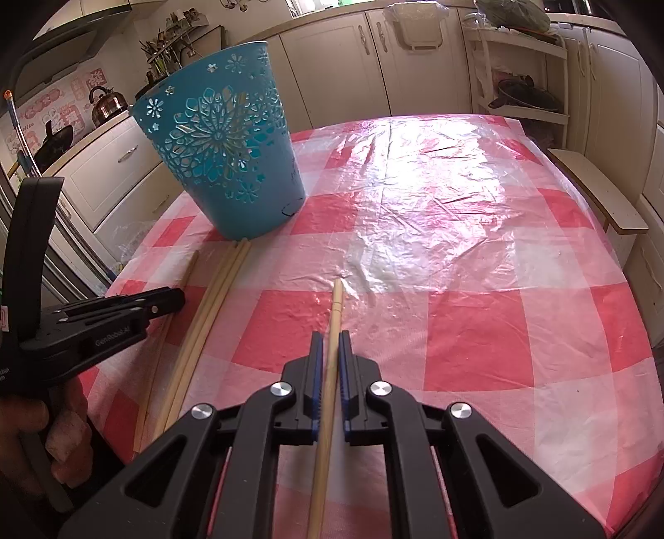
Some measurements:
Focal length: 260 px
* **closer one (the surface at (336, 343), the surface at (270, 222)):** the surface at (336, 343)
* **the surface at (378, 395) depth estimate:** 3.0 inches
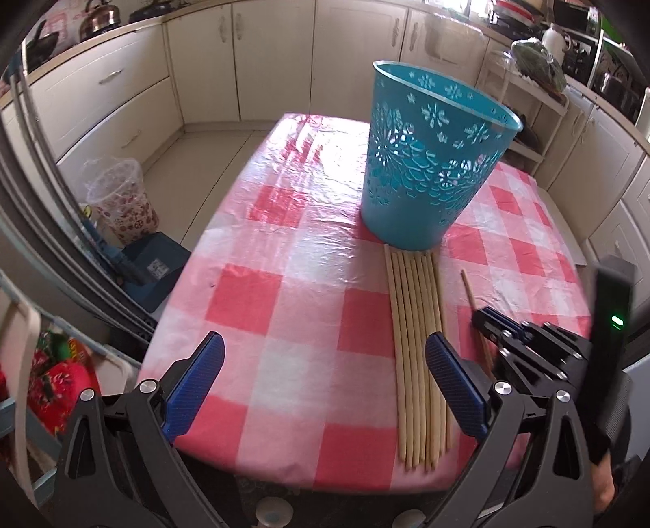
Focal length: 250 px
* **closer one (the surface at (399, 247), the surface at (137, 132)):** the surface at (399, 247)
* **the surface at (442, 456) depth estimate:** 5.3 inches
